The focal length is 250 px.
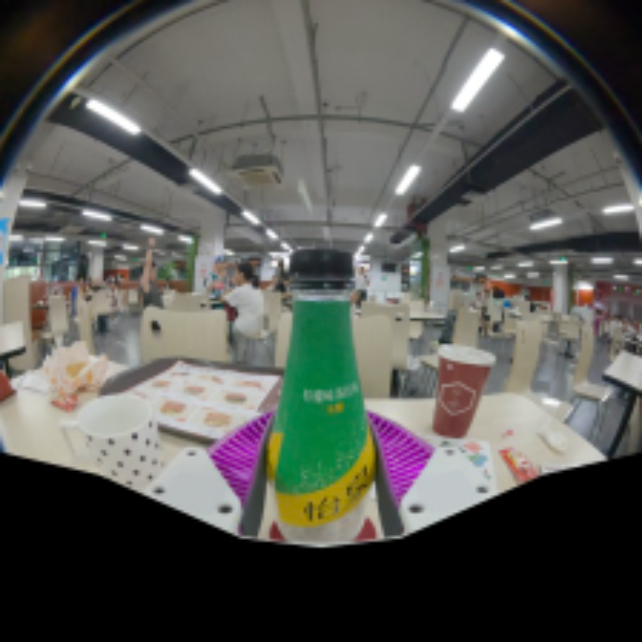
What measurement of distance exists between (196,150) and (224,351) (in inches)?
188.82

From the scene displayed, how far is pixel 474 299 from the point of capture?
583.3 cm

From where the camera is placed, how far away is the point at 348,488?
0.09 meters

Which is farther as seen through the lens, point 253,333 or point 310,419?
point 253,333

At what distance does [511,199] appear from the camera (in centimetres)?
370.5

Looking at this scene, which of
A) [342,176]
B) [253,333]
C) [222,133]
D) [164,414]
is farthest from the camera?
[342,176]

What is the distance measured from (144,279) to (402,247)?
712.2 centimetres

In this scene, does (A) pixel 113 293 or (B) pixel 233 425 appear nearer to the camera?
(B) pixel 233 425

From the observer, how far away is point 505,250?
5.96m

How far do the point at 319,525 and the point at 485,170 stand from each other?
4.19 meters

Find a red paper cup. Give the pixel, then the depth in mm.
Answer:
[460,388], 294 mm

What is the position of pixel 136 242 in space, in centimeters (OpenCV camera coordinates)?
(-606.9, -252.0, 613.5)

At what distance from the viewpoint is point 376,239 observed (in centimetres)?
748.4

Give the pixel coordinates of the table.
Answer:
[551, 437]

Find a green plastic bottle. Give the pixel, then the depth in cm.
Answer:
(322, 402), 9.0 cm

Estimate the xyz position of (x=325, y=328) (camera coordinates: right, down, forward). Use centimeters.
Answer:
(0.1, 0.3, 9.2)

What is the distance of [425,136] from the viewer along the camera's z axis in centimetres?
280.6

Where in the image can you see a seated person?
[247, 302]

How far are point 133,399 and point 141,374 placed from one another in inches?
10.73

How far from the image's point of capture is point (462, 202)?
4.18 metres

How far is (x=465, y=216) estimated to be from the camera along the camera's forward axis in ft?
17.47
